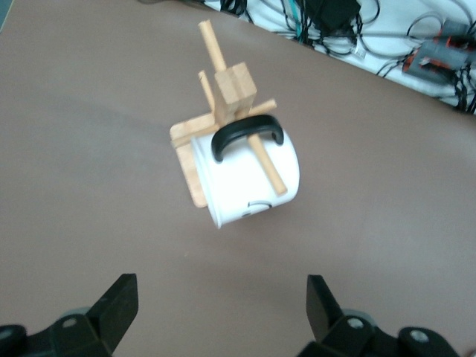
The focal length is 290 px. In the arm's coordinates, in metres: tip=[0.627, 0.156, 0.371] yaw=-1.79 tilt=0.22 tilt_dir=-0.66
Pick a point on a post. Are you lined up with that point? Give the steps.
Post: pixel (231, 89)
Spot straight below the gripper: (216, 237)
Gap right in the image ≈ 0.009 m
Gap up in the image ≈ 0.134 m
Image right, in the arm's axes = (cos(yaw), sin(yaw)) = (cos(-1.79), sin(-1.79)) = (-0.217, -0.976)
Image up, in the arm's axes = (-sin(yaw), cos(yaw)) = (0.976, -0.217)
Move = gap right * image right + gap up * image up = 0.009 * (-0.217, -0.976) + 0.134 * (0.976, -0.217) = (0.129, -0.038) m
Goal = tip + move = (0.627, 0.156) + (0.129, -0.038) = (0.756, 0.118) m
Length of the move = sqrt(0.129^2 + (-0.038)^2) = 0.134 m
Lined up (within 0.02 m)? 0.134 >= 0.02, so no
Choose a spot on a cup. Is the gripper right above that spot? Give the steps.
Cup: pixel (249, 179)
Spot straight below the gripper: (216, 237)
Gap right in the image ≈ 0.026 m
Gap up in the image ≈ 0.072 m
Image right, in the arm's axes = (cos(yaw), sin(yaw)) = (cos(-1.79), sin(-1.79)) = (-0.217, -0.976)
Image up, in the arm's axes = (-sin(yaw), cos(yaw)) = (0.976, -0.217)
Move = gap right * image right + gap up * image up = 0.026 * (-0.217, -0.976) + 0.072 * (0.976, -0.217) = (0.065, -0.041) m
Goal = tip + move = (0.627, 0.156) + (0.065, -0.041) = (0.692, 0.115) m
Length of the move = sqrt(0.065^2 + (-0.041)^2) = 0.077 m
Lined up (within 0.02 m)? 0.077 >= 0.02, so no
